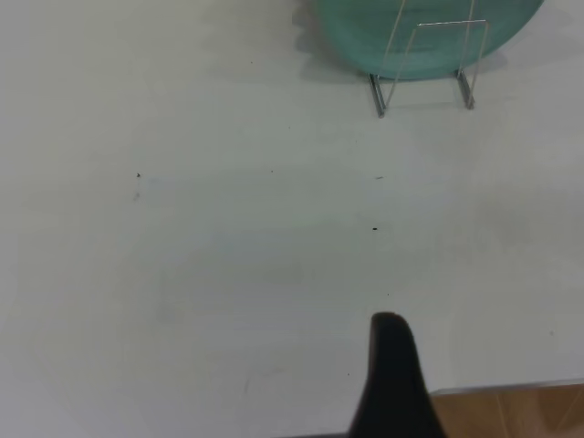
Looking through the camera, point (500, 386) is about 41.6 centimeters away.
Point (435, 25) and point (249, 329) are 31.3 centimeters apart.
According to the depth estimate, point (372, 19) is 49.5 centimeters from the camera.
